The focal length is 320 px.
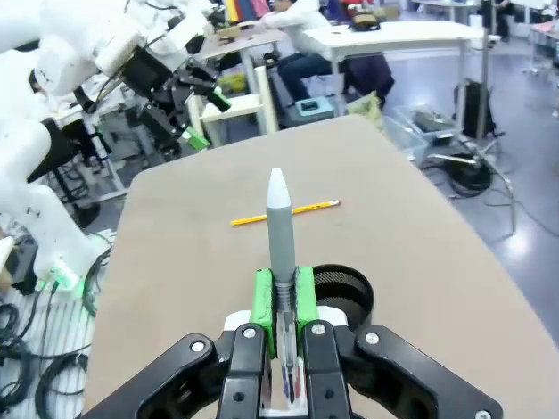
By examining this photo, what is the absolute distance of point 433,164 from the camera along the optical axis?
198.2 centimetres

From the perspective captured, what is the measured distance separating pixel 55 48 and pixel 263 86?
1182mm

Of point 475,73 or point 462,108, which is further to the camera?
point 475,73

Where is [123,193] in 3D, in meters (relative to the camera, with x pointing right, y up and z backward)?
(-1.223, 0.128, -2.339)

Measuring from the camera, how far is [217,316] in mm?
400

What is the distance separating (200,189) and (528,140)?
8.589 feet

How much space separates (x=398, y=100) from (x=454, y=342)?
295.3 centimetres

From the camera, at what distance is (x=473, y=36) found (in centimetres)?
149.5

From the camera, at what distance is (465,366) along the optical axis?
0.279 meters

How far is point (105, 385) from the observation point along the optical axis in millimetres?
336

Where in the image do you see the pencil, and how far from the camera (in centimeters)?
[315,207], 52.4 centimeters

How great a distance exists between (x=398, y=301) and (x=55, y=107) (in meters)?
2.833

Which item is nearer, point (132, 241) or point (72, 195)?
point (132, 241)

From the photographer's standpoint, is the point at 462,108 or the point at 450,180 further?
the point at 462,108

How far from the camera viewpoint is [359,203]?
517 millimetres

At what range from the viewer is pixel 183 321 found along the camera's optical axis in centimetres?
40.3

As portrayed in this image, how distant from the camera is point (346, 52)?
61.83 inches

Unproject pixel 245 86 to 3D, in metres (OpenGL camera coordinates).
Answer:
(-0.380, 1.376, -3.447)
